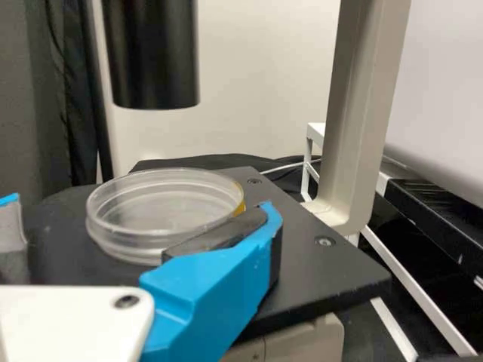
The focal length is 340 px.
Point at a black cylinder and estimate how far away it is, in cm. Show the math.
Pixel: (151, 53)
Opposite edges: (108, 55), (196, 53)
Apparent span = √((196 - 108)² + (55 - 53)²) = 88 px
Physical span ≈ 3.8 cm
Distance = focal length · physical span / apparent span = 340 · 3.8 / 88 = 14.7 cm
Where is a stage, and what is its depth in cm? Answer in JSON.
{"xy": [325, 279], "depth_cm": 15.3}
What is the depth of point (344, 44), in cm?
21.6
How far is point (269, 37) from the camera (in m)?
0.80
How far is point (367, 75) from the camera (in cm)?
20.5
